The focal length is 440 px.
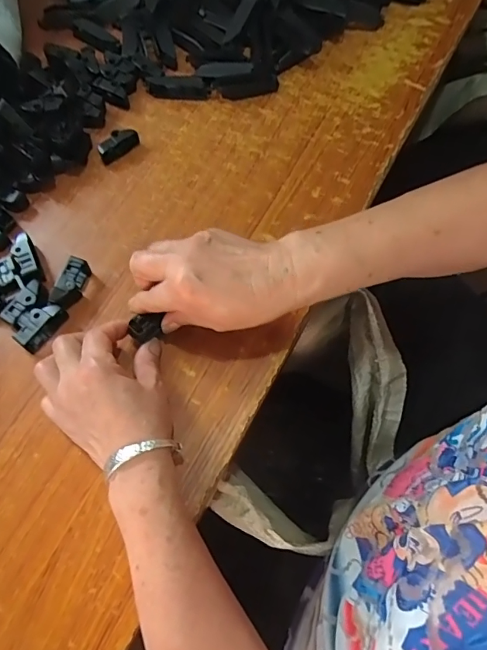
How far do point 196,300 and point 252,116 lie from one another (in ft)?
0.94

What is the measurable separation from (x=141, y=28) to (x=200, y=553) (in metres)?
0.58

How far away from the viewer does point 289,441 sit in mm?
653

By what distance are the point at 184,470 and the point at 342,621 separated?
0.16 meters

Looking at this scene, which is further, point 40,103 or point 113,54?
point 113,54

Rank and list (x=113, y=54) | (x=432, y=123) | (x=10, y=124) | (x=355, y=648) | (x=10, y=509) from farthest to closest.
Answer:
(x=432, y=123) → (x=113, y=54) → (x=10, y=124) → (x=10, y=509) → (x=355, y=648)

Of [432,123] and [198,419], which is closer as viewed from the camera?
[198,419]

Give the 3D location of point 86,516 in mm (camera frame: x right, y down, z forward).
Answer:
(-127, 156, 337)

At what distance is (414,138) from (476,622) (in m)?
0.69

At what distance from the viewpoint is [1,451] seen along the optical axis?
0.36 metres

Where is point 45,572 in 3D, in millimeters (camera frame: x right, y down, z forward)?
(-155, 194, 319)

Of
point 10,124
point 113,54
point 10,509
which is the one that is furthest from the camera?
point 113,54

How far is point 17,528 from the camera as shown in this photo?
333 millimetres

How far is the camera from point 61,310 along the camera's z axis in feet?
1.32

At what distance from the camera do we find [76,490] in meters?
0.34

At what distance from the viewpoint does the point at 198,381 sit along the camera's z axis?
0.39 m

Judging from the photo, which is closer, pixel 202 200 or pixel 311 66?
pixel 202 200

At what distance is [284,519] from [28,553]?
0.25 meters

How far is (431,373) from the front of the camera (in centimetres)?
52.3

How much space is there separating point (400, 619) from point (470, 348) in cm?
35.6

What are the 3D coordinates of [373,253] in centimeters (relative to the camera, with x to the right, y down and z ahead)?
(9.1, -4.9, 32.4)

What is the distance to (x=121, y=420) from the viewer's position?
31.1 cm

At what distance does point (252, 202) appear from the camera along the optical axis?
46.9 cm
